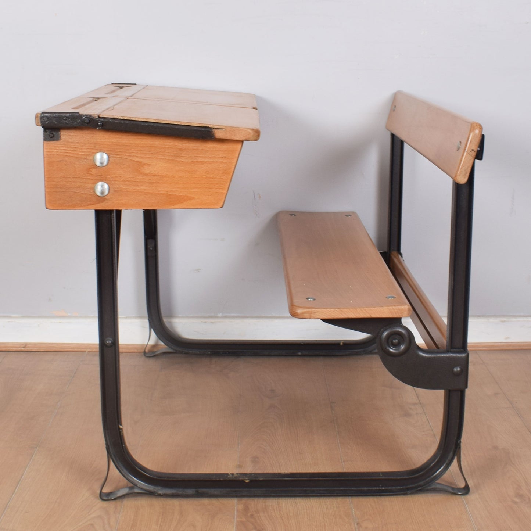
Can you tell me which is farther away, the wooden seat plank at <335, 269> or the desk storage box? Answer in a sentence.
Of the wooden seat plank at <335, 269> and the desk storage box, the one sitting further away is the wooden seat plank.
